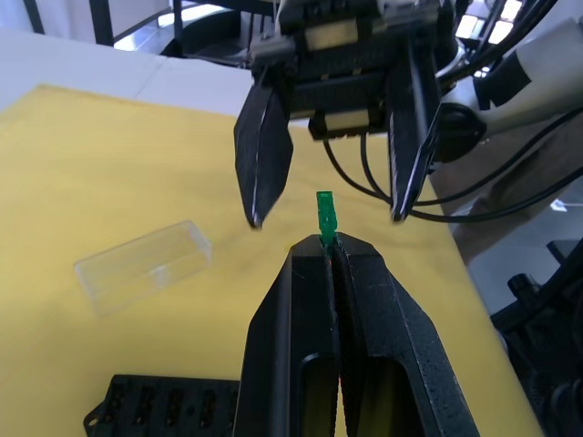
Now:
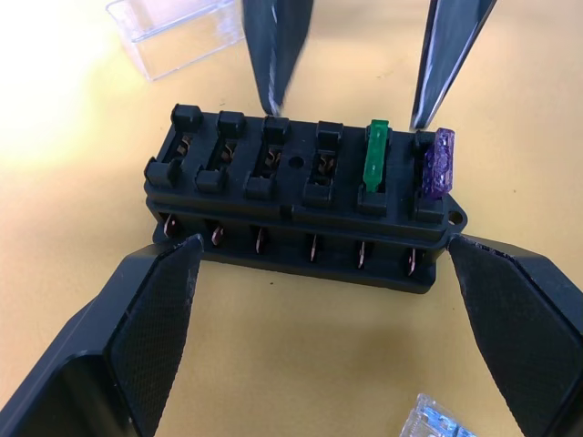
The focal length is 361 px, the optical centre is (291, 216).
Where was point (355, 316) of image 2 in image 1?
out of view
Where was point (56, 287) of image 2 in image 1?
out of view
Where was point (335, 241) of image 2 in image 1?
out of view
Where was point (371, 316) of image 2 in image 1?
out of view
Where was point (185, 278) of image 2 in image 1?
on the gripper
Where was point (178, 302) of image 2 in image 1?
on the gripper
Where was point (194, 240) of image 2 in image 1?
on the gripper
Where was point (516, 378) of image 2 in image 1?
on the gripper
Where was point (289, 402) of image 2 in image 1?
out of view
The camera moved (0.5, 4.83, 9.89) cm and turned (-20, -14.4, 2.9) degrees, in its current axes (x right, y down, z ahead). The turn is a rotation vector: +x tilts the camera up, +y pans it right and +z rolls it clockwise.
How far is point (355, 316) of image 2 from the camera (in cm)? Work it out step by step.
Same point in image 1: out of view, so can't triangulate
Depth ≈ 11.8 cm
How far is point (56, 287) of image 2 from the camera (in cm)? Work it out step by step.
Same point in image 1: out of view, so can't triangulate
Depth ≈ 12.7 cm
